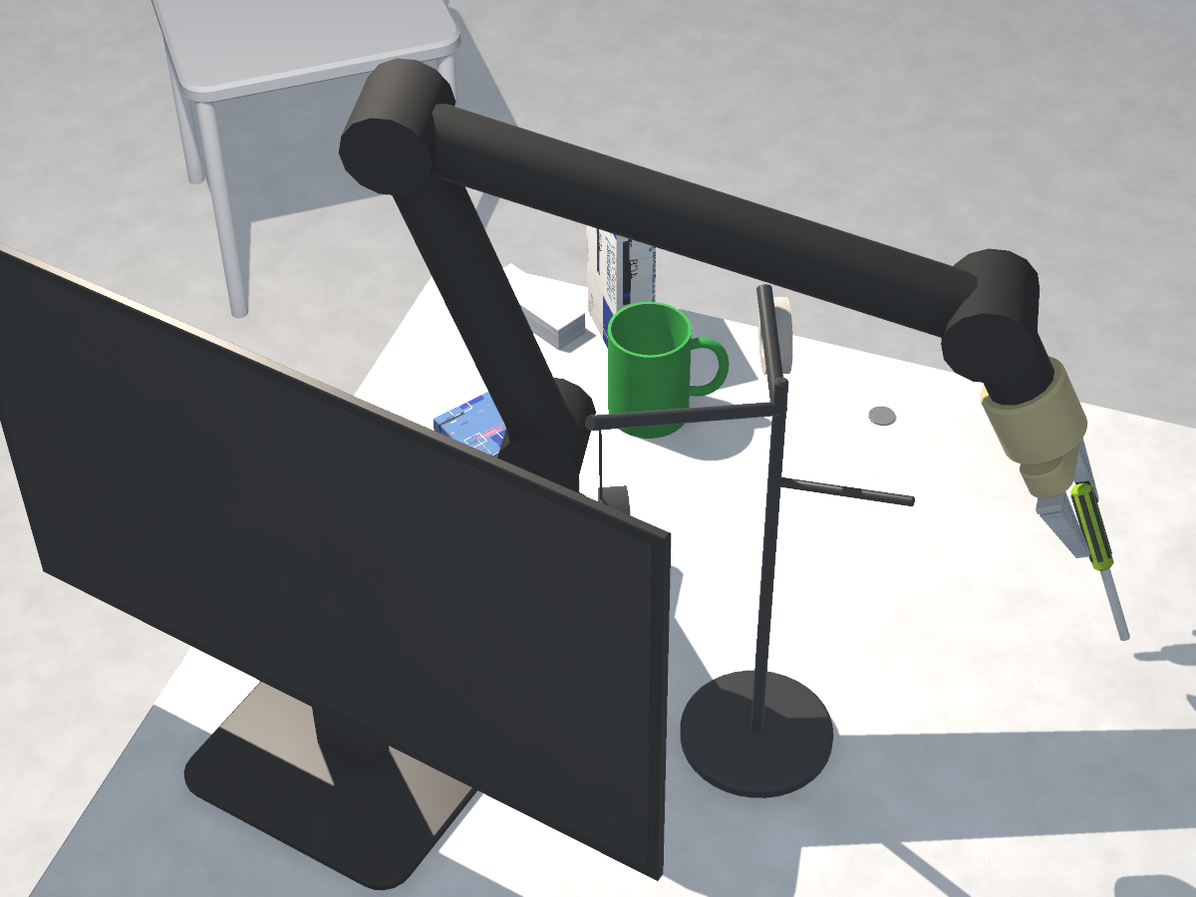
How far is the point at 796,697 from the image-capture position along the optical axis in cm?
179.9

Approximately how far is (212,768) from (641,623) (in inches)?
20.31

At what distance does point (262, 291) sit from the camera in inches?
141.02

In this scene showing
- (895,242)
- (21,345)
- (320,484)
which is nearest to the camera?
(320,484)

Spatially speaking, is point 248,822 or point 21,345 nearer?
point 21,345

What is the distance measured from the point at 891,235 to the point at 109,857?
227.0cm

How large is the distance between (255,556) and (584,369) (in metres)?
0.575

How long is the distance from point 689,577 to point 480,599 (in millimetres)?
457

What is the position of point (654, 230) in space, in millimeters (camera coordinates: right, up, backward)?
(43, 167, -1633)

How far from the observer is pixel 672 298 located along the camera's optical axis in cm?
356.0

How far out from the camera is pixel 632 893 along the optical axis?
167.9 cm

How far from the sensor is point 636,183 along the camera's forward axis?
1.627 meters

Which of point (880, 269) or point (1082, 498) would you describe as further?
point (1082, 498)

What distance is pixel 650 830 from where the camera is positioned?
5.117 feet

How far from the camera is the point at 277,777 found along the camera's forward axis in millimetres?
1749

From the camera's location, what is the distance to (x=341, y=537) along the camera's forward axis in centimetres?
153.5

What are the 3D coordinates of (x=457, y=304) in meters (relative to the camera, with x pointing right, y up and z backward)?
(-0.113, 0.116, -1.718)
